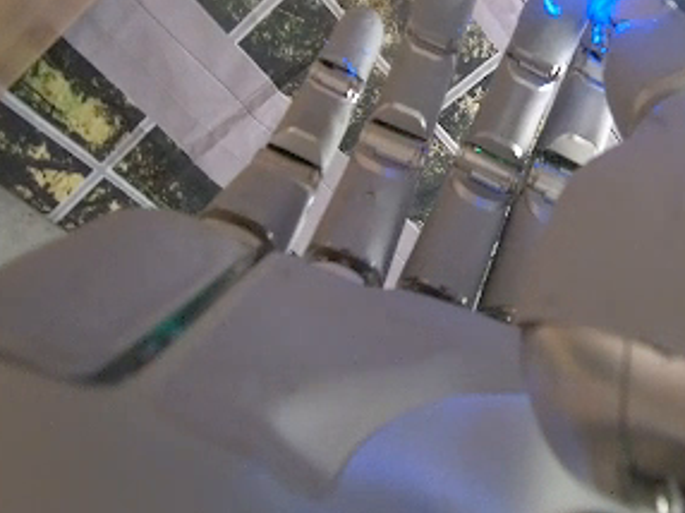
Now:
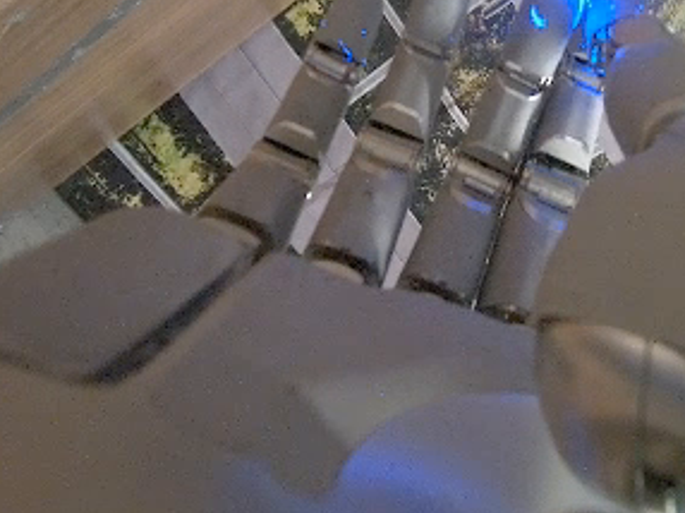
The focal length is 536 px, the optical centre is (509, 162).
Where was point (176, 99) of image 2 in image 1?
[61, 43]
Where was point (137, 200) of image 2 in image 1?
[43, 150]
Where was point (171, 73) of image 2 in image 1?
[47, 15]
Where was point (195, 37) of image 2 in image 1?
out of view
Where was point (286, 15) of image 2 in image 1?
out of view
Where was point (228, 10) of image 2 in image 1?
out of view
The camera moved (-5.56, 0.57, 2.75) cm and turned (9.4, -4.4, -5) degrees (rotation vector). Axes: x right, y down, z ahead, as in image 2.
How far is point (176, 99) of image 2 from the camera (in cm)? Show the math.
Match in image 1: (61, 43)
Lens distortion: small, but non-square pixels can throw off triangulation
Estimated depth ≈ 62.3 cm
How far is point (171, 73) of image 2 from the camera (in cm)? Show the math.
Match in image 1: (47, 15)
Lens distortion: small, but non-square pixels can throw off triangulation
Estimated depth ≈ 50.9 cm
